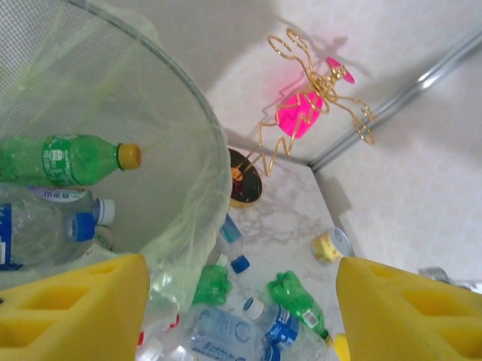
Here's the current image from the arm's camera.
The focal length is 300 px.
The left-right offset of the green bottle at (59, 161) with respect to the end effector is 19.8 cm to the left.
Measured from the fingertips, the blue label at (282, 335) is 43.6 cm away.
The green bottle at (59, 161) lies at roughly 31.2 cm from the camera.
